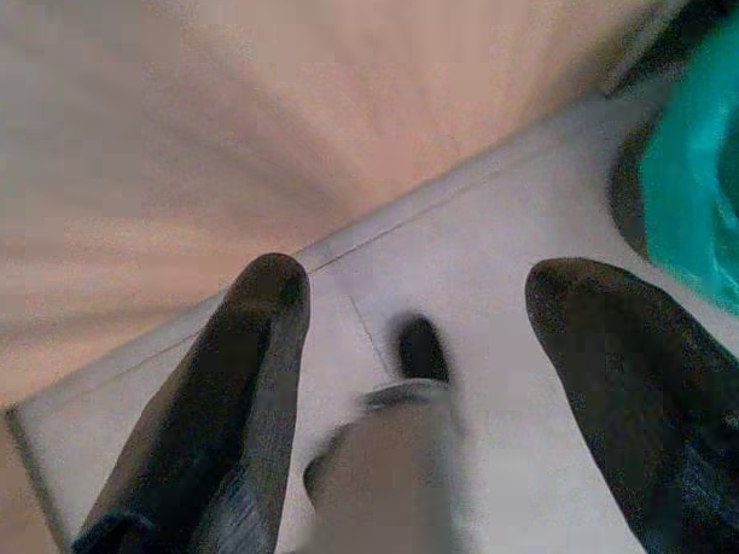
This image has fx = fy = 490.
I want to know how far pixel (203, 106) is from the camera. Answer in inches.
8.5
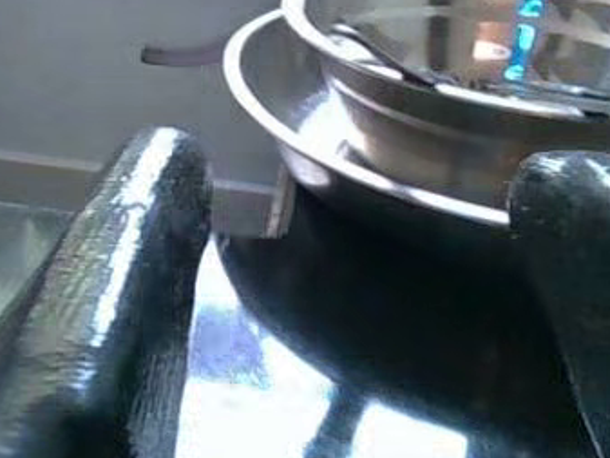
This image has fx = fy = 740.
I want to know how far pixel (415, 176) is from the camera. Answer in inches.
8.1
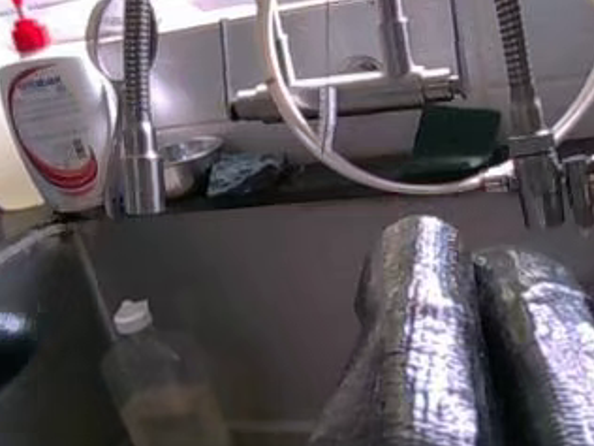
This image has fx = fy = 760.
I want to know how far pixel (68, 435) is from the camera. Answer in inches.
26.7
